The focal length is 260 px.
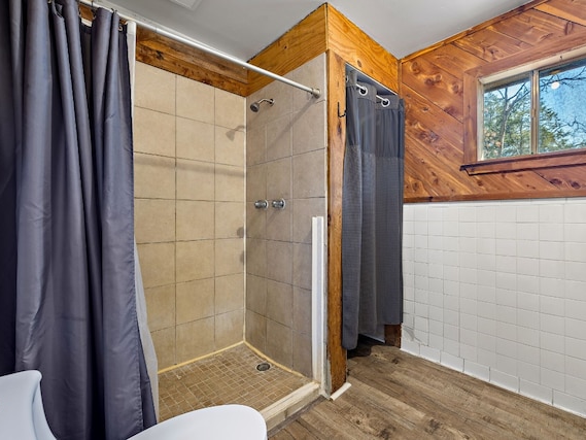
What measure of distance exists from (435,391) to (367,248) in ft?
3.08

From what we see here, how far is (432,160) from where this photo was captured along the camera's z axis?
6.32 feet

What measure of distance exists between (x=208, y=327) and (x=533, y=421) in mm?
2030

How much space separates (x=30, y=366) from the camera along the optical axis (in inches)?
29.1

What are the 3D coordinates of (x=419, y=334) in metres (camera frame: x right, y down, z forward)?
(0.96, 0.87, 1.99)

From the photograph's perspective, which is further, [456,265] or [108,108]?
[456,265]

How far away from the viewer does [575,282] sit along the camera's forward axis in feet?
4.65

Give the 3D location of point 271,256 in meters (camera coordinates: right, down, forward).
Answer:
(-0.16, 0.27, 1.95)

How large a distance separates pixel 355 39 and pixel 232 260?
1836 mm

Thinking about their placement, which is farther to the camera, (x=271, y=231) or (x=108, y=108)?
(x=271, y=231)

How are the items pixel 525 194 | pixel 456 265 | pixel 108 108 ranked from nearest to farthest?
pixel 108 108
pixel 525 194
pixel 456 265

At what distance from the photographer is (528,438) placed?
1258 mm

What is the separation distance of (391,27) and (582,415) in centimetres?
250

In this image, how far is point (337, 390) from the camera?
160 cm

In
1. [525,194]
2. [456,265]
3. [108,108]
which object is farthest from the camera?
[456,265]

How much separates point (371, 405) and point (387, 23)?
92.8 inches

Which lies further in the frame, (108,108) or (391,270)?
(391,270)

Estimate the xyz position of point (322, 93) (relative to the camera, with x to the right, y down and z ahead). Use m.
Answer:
(0.18, -0.77, 1.60)

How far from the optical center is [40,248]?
2.47 feet

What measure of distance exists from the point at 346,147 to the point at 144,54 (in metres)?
1.47

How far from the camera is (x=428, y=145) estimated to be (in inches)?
76.4

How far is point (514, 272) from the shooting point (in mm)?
1600

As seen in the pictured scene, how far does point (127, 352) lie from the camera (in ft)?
2.80
